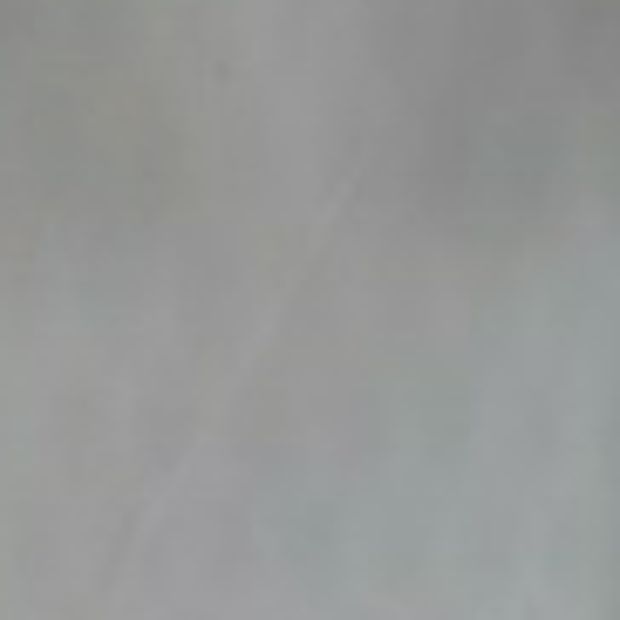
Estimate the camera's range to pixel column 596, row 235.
~4.8 inches
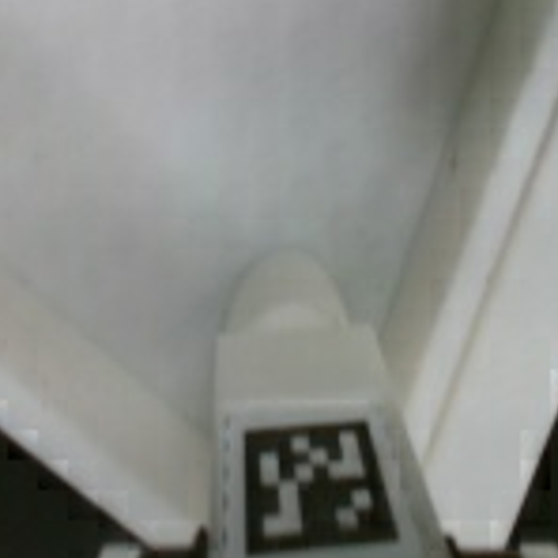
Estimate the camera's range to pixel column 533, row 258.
~4.7 inches
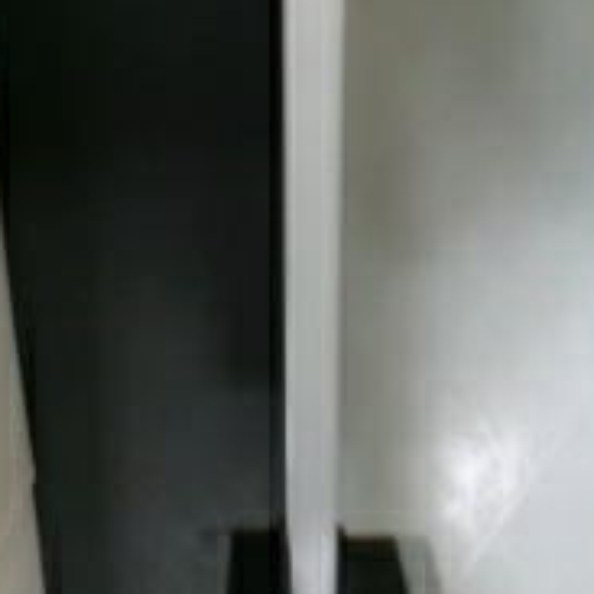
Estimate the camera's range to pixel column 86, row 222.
~4.1 inches
